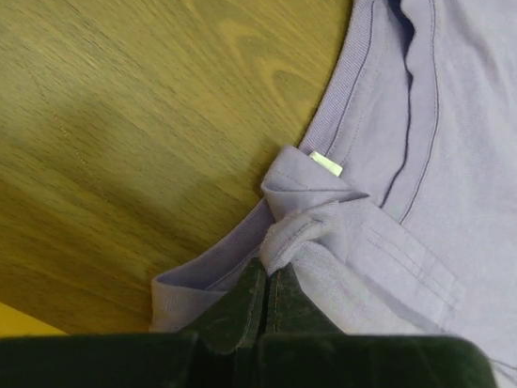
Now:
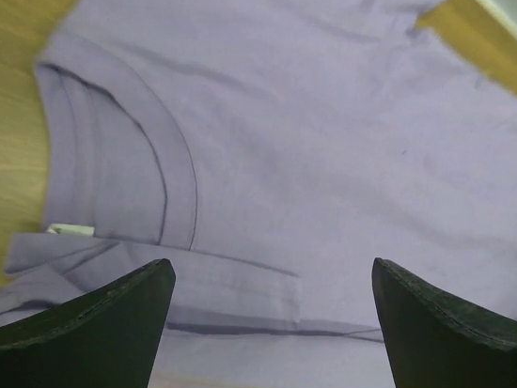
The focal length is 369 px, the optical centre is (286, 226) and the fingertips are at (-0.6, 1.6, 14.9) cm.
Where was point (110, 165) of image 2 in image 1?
[375, 109]
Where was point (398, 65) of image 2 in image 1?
out of view
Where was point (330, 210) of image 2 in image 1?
[502, 229]
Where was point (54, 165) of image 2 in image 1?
[334, 88]
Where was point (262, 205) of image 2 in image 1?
[463, 202]
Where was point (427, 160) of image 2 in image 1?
out of view
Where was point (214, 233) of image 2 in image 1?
[422, 215]
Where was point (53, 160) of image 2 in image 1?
[335, 81]
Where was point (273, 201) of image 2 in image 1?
[471, 201]
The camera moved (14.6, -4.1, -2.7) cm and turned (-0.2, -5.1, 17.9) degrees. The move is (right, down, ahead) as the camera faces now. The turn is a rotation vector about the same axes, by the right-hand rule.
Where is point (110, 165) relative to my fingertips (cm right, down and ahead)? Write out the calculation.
Match in image 1: (375, 109)
Lens distortion: small
With the camera's turn undone = (375, 109) rotated by (0.2, 5.1, -17.9) degrees = (368, 78)
Shift in x = 368 - 110 = 258 px
Pixels from centre = 368 - 286 = 82 px
Depth = (focal length · move right - pixels from centre · move ahead) / shift = (369 · 14.6 - 82 · (-2.7)) / 258 = (5387.4 - (-221.4)) / 258 = 5608.8 / 258 = 21.7 cm
Right of the camera = (x - centre x) · depth / focal length = (110 - 286) · 21.7 / 369 = -10.4 cm
Down from the camera = (y - centre y) · depth / focal length = (165 - 226) · 21.7 / 369 = -3.6 cm
From the fingertips = (right, down, depth) - fingertips = (-10.4, -3.6, 21.7) - (-0.6, 1.6, 14.9) = (-9.8, -5.2, 6.8) cm
Is that point where the fingertips would close? no
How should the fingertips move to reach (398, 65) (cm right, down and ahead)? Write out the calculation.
Match in image 1: out of view, so can't triangulate
Estimated depth ≈ 30.8 cm
Right of the camera ≈ 9.4 cm
Down from the camera ≈ -13.6 cm
From the fingertips = (right, down, depth) - fingertips = (9.4, -13.6, 30.8) - (-0.6, 1.6, 14.9) = (10.0, -15.2, 15.9) cm
Is that point where the fingertips would close? no
